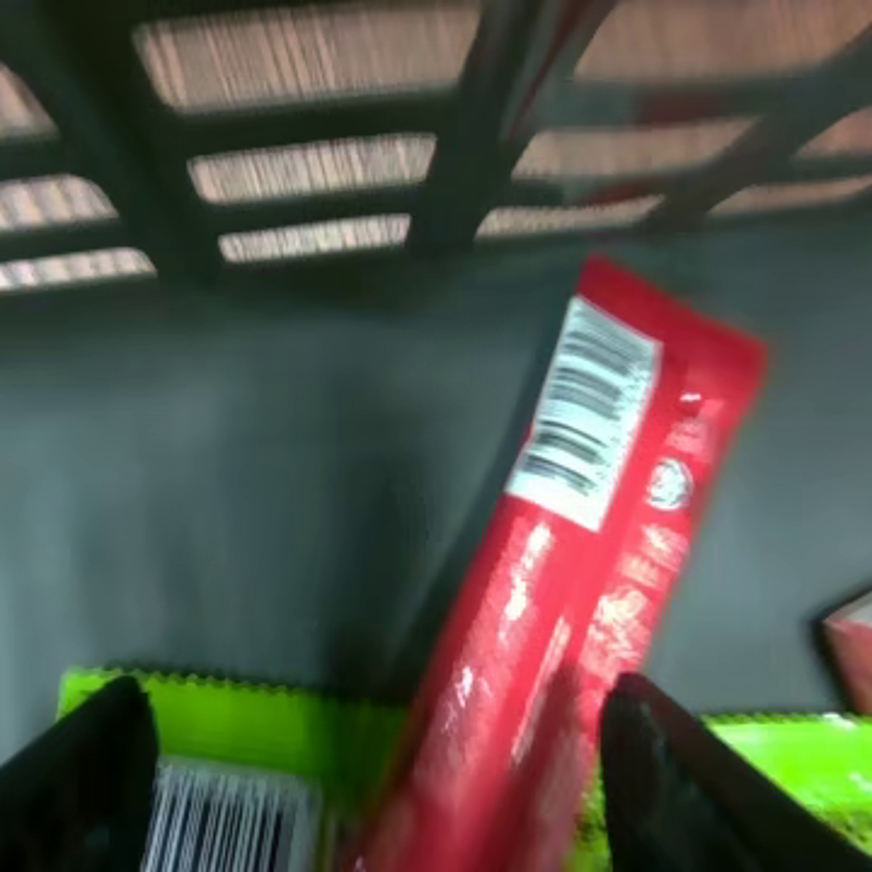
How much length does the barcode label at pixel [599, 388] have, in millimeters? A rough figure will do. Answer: ~31 mm
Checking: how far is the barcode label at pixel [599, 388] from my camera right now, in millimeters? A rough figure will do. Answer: ~121 mm
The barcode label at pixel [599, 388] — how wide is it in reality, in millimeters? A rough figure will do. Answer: ~15 mm
